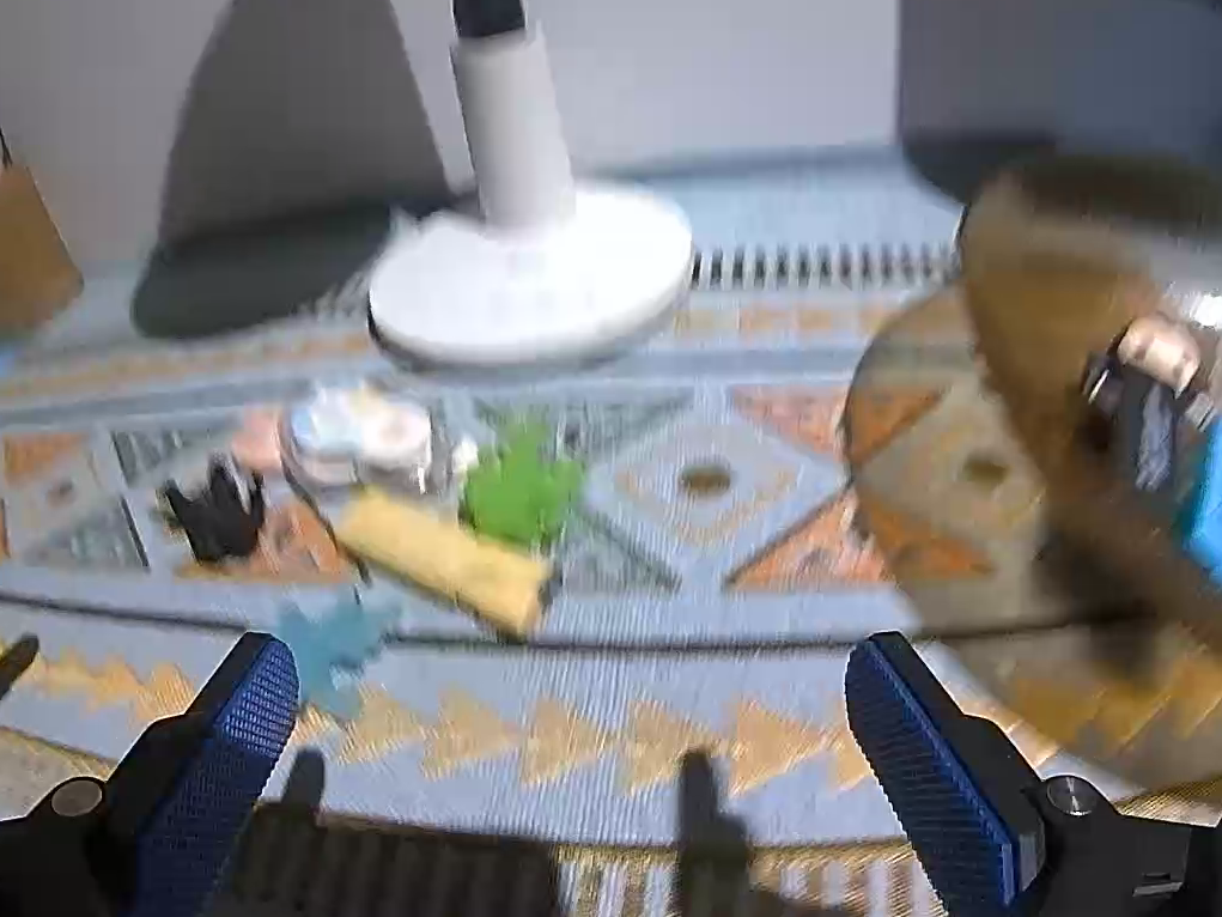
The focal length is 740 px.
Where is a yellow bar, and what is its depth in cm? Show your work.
Position in the image: (445, 560)
Opposite edges: (426, 594), (459, 523)
Apparent size = sqrt((459 - 426)**2 + (594 - 523)**2) = 78 px
Actual size ~ 2.4 cm
Distance = focal length * actual size / apparent size = 740 * 2.4 / 78 = 22.8 cm
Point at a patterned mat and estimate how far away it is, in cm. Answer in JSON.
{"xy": [679, 728], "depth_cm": 18.0}
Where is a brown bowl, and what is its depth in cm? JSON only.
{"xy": [1038, 524], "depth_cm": 20.3}
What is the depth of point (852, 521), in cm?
22.0
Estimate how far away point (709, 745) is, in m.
0.175
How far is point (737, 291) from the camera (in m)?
0.323
